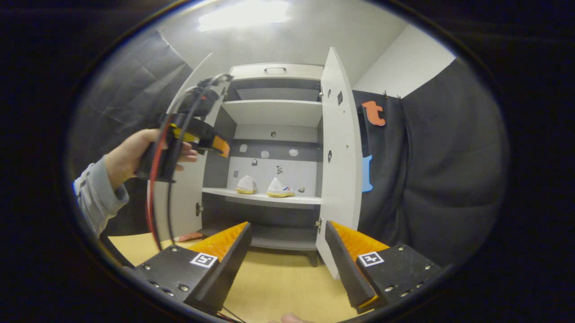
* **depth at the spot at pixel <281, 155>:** 31.5 inches
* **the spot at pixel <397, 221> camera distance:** 33.2 inches
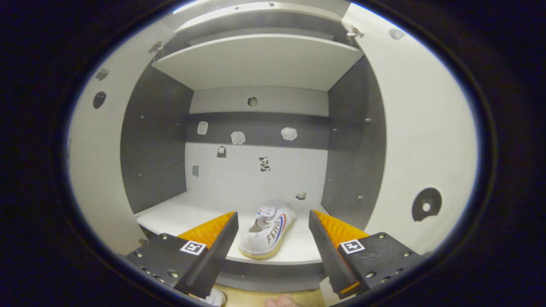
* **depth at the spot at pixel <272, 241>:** 7.0 inches
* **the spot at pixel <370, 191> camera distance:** 6.8 inches
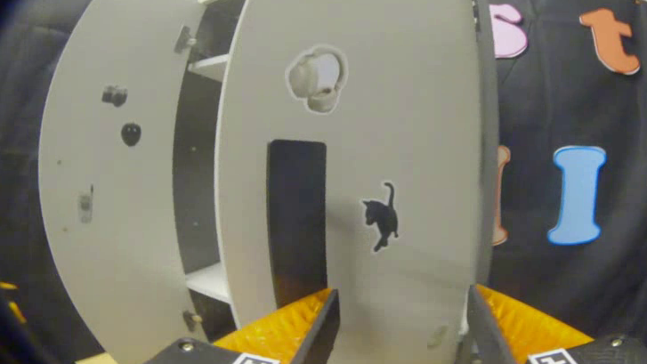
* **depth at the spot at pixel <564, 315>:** 22.3 inches
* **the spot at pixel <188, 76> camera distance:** 18.7 inches
